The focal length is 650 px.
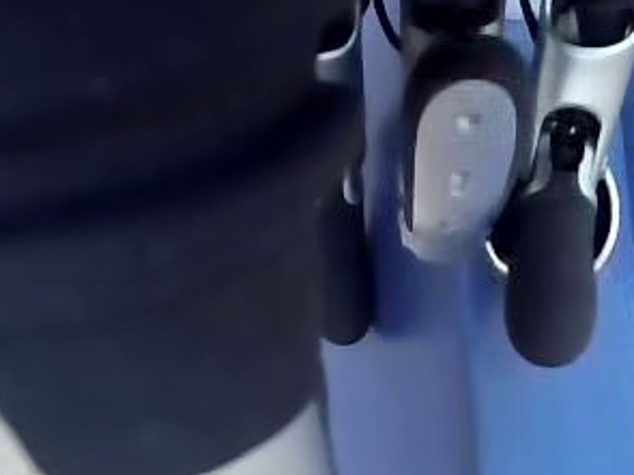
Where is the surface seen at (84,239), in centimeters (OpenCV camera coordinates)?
(-1.6, 0.0, 4.8)

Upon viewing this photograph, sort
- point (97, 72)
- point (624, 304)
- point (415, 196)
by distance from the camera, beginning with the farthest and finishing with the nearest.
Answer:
point (624, 304), point (415, 196), point (97, 72)

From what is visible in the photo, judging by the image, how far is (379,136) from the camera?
0.472ft

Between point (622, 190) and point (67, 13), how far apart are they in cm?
12.8

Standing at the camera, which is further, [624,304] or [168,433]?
[624,304]

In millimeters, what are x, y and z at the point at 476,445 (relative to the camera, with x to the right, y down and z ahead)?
(34, 43, 129)

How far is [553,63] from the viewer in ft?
0.340

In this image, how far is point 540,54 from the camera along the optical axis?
106 mm

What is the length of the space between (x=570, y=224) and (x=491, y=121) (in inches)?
1.01

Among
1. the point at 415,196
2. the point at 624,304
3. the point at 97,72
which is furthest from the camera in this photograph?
the point at 624,304

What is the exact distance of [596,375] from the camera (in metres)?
0.133

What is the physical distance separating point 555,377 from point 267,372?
93 millimetres

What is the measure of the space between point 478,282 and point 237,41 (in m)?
0.092

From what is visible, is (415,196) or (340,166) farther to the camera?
(415,196)

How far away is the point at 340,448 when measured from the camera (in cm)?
17.8

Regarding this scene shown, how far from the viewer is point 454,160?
3.99 inches

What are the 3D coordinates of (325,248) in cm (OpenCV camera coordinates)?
(0.2, 0.2, 14.6)

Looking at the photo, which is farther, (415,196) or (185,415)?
(415,196)

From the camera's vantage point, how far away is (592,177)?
0.365ft

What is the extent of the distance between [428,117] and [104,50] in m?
0.060

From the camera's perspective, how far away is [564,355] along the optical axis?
11.1 centimetres

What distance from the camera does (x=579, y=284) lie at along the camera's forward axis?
4.28 inches
